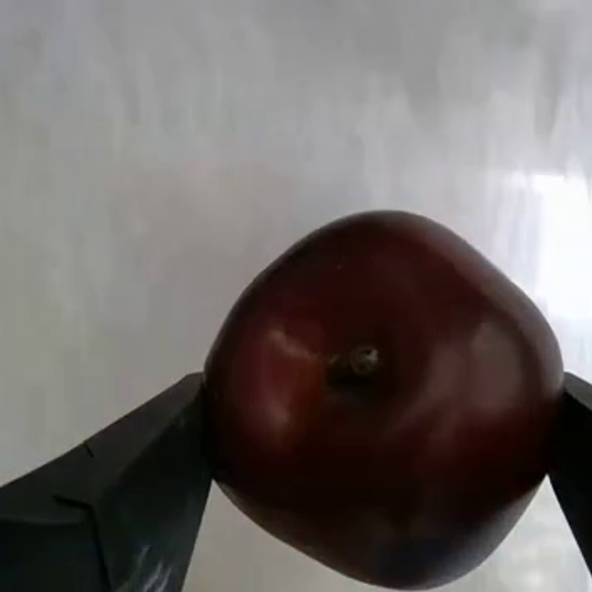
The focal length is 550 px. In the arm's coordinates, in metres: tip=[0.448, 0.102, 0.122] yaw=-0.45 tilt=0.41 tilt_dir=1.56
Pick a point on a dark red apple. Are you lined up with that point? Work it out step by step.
Dark red apple: at (382, 399)
Going straight down, the gripper lands at: (379, 402)
Offset right in the picture ~ 0.003 m
Offset up in the picture ~ 0.005 m
Picture right, in the arm's axes = (cos(yaw), sin(yaw)) = (cos(-0.45), sin(-0.45)) = (0.900, -0.435)
Picture up, in the arm's axes = (-sin(yaw), cos(yaw)) = (0.435, 0.900)
Move = offset right * picture right + offset up * picture up = 0.003 * (0.900, -0.435) + 0.005 * (0.435, 0.900) = (0.005, 0.003) m
Target = tip + move = (0.448, 0.102) + (0.005, 0.003) = (0.453, 0.105) m
Length of the move = sqrt(0.005**2 + 0.003**2) = 0.006 m
Lined up (within 0.02 m)? 0.006 < 0.02, so yes
